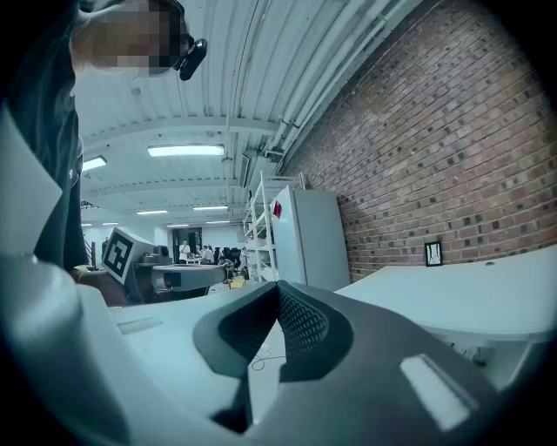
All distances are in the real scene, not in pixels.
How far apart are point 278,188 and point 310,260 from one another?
1.125 meters

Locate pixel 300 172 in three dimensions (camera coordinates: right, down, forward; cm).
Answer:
(37.2, -74.4, 203.0)

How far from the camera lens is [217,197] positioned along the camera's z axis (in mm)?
3918

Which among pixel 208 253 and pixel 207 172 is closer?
pixel 207 172

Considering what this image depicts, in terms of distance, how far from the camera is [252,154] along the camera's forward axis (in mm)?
2304

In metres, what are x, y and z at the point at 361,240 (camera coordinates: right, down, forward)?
(0.783, 0.211, 1.093)

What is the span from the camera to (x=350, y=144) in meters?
1.104

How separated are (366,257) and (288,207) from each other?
851 mm

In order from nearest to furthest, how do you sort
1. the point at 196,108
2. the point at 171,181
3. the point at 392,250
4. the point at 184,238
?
the point at 392,250
the point at 196,108
the point at 171,181
the point at 184,238

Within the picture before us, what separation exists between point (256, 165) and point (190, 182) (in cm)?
195.0

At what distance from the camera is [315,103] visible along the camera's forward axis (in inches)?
47.08

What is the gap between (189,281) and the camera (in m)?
0.148

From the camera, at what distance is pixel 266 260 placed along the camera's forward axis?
2.427 meters

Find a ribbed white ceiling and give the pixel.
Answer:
(218,88)

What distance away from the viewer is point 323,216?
117.4cm

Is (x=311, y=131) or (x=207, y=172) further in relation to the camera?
(x=207, y=172)

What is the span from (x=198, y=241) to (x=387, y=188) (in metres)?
5.507

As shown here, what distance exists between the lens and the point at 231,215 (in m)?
4.389
